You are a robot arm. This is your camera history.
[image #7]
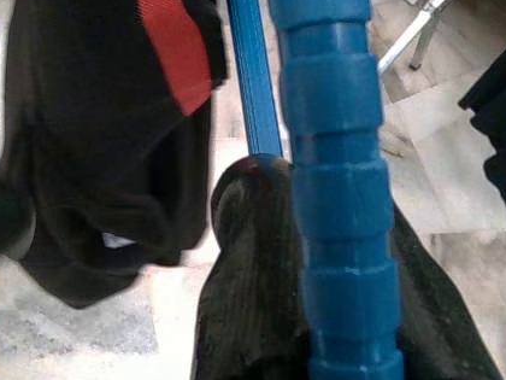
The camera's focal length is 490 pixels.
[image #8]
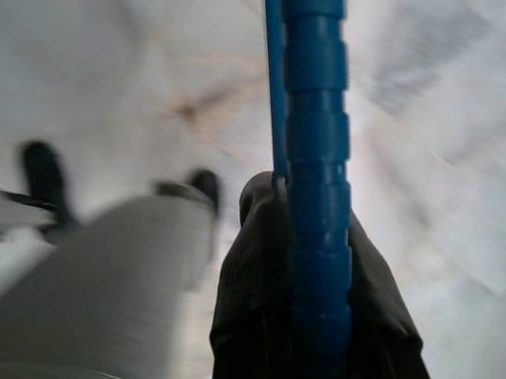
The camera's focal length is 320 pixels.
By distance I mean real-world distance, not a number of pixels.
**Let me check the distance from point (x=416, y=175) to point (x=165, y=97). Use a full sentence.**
The actual distance between point (x=416, y=175) and point (x=165, y=97) is close to 49.7 cm.

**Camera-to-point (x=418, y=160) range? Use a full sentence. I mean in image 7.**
Relative to the camera, point (x=418, y=160) sits at a depth of 113.4 cm.

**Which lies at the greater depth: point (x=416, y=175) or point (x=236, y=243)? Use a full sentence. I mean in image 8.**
Given point (x=416, y=175) and point (x=236, y=243), the farther one from the lens is point (x=416, y=175).

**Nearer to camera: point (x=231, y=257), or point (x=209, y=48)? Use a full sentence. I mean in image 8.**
Out of point (x=231, y=257) and point (x=209, y=48), closest to the camera is point (x=231, y=257).

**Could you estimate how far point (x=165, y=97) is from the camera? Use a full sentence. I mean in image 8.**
Point (x=165, y=97) has a depth from the camera of 56.0 cm.

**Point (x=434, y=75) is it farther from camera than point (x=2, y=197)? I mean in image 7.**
Yes

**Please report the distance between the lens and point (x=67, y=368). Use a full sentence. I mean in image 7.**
The distance from the camera to point (x=67, y=368) comes out to 72.4 cm.

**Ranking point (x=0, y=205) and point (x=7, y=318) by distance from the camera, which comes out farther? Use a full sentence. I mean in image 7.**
Between point (x=0, y=205) and point (x=7, y=318), the more distant from the lens is point (x=7, y=318).

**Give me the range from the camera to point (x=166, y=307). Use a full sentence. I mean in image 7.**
The depth of point (x=166, y=307) is 81.1 cm.

